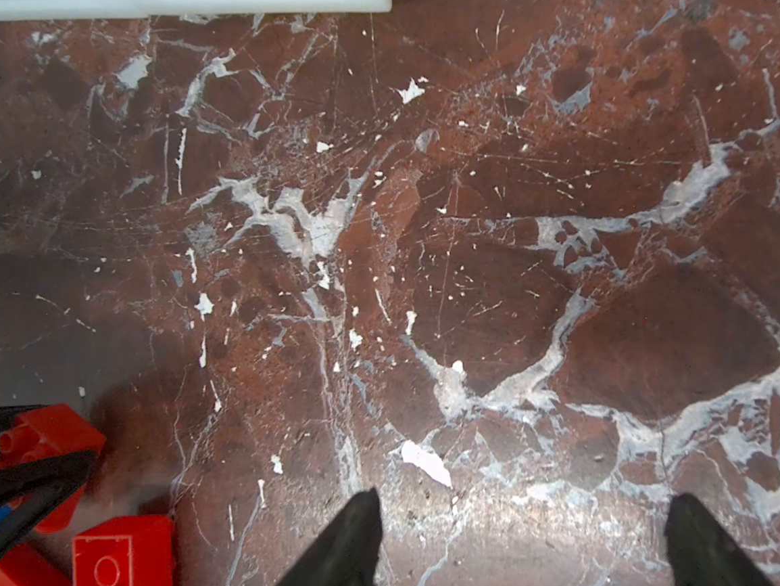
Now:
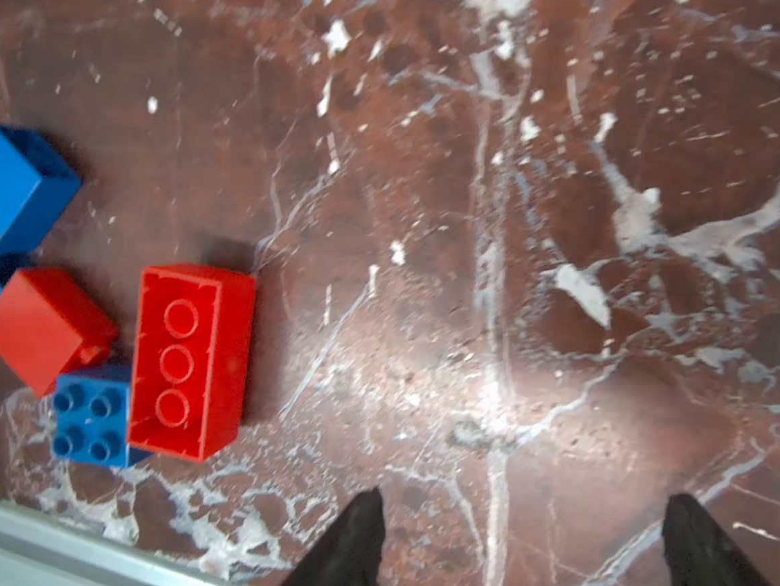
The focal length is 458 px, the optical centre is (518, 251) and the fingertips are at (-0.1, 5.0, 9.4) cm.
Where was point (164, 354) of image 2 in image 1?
out of view
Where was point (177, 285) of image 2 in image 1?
[100, 544]
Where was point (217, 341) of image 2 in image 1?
[135, 585]
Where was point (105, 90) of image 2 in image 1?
[47, 387]
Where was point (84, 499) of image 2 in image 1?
out of view
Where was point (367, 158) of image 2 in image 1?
[241, 392]
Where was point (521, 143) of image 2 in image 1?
[351, 350]
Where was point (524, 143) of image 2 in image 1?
[353, 350]
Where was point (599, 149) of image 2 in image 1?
[409, 340]
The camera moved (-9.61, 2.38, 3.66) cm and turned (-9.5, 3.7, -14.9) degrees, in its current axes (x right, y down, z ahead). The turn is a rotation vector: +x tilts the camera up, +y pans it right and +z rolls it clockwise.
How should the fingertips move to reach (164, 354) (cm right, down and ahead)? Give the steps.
In image 1: out of view, so can't triangulate
Estimated depth ≈ 17.0 cm
Right of the camera ≈ -13.1 cm
Down from the camera ≈ 3.6 cm
Offset = (right, down, depth) - fingertips = (-13.1, 3.6, 17.0) - (-0.1, 5.0, 9.4) = (-13.0, -1.4, 7.6) cm
If I closed now, would that point be between the fingertips? no
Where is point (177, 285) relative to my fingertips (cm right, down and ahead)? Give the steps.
In image 1: (100, 544)
Lens distortion: small
With the camera's turn undone = (100, 544) rotated by (9.5, -3.7, 14.9) degrees = (22, 346)
Disparity in x = 22 - 177 = -155 px
Pixels from centre = 22 - 518 = -496 px
Depth = (focal length * move right - pixels from centre * move ahead) / disparity = (458 * (-9.61) - (-496) * 3.66) / (-155) = (-4401.38 - (-1815.36)) / (-155) = -2586.02 / (-155) = 16.7 cm
Right of the camera = (x - centre x) * depth / focal length = (177 - 518) * 16.7 / 458 = -12.4 cm
Down from the camera = (y - centre y) * depth / focal length = (285 - 251) * 16.7 / 458 = 1.2 cm
Offset = (right, down, depth) - fingertips = (-12.4, 1.2, 16.7) - (-0.1, 5.0, 9.4) = (-12.3, -3.8, 7.3) cm
If I closed now, would that point be between the fingertips? no
